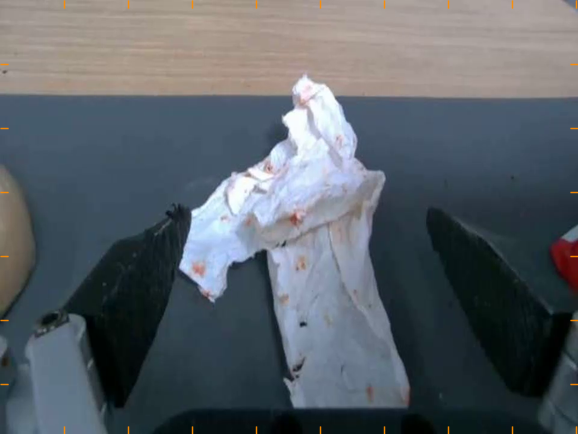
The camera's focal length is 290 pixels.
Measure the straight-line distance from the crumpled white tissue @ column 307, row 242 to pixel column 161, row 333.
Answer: Around 0.063 m.
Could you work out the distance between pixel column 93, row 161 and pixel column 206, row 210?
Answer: About 0.064 m apart.
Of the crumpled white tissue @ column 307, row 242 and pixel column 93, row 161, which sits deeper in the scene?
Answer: That would be pixel column 93, row 161.
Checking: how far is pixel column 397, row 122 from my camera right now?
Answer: It's 0.201 m away.
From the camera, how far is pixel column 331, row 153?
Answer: Roughly 0.138 m.
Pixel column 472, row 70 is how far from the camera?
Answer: 0.261 m.
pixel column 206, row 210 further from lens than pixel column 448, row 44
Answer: no
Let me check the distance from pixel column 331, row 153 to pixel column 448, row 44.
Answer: The distance is about 0.224 m.
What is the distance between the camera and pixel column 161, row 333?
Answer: Around 0.109 m.
